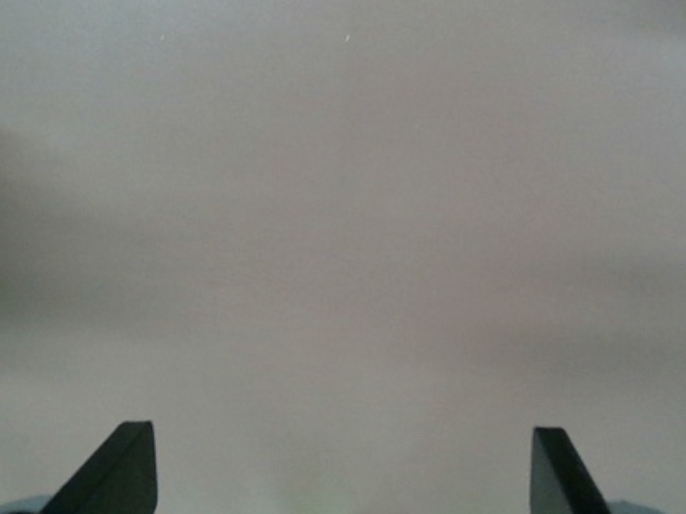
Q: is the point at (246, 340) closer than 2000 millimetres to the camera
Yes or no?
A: Yes.
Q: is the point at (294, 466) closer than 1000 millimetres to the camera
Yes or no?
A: Yes.
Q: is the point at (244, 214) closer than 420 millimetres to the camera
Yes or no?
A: No.
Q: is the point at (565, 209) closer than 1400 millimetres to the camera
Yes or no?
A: Yes.
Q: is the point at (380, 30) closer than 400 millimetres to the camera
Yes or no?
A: No.
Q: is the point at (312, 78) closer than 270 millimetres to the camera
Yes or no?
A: No.
